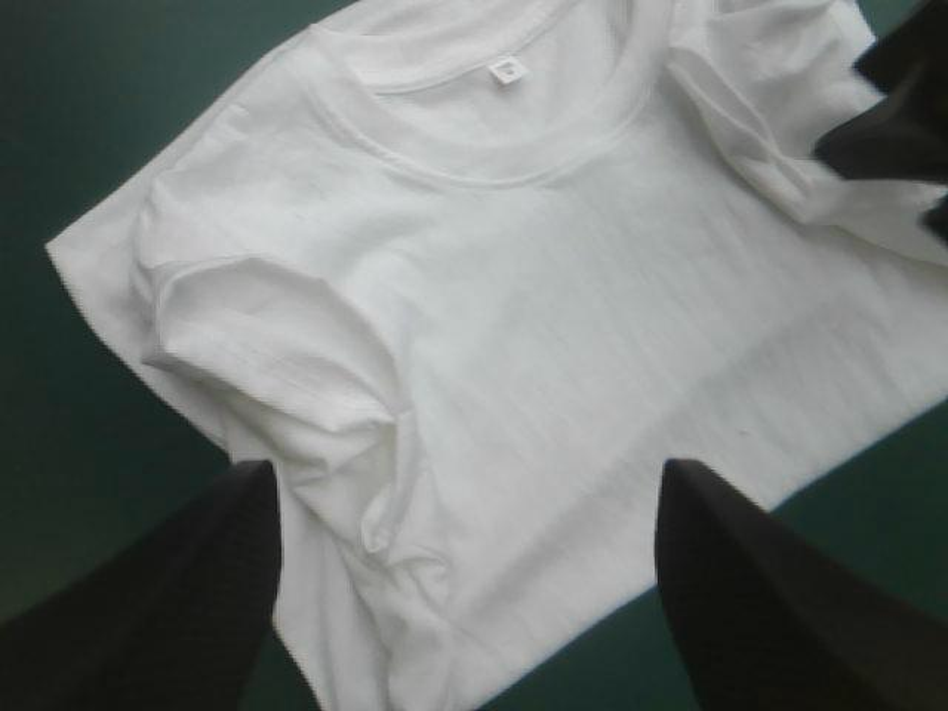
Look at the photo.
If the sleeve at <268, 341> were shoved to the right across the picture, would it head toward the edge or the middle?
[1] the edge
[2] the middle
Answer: [2] the middle
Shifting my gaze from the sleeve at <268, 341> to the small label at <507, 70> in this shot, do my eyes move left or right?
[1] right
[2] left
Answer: [1] right
